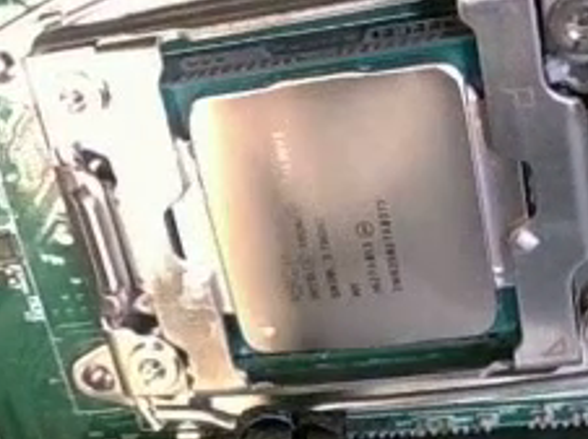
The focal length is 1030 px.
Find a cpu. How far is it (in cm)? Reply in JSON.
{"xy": [344, 201], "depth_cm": 14.4}
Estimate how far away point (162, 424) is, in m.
0.172
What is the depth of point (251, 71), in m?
0.141
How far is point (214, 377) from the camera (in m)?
0.162
